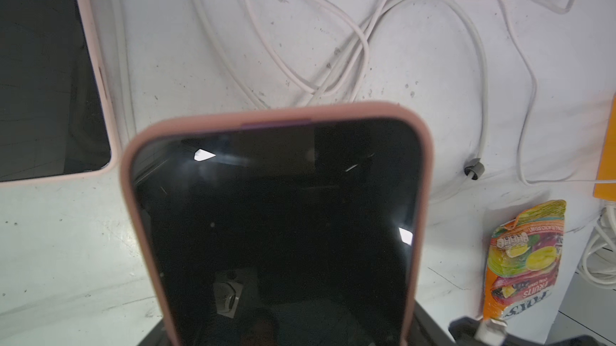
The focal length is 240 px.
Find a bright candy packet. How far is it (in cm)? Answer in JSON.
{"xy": [524, 254], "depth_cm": 30.1}
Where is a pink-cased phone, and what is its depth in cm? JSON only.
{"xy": [101, 82], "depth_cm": 14.7}
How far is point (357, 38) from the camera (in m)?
0.20
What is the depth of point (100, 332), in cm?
18.7
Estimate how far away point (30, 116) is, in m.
0.14
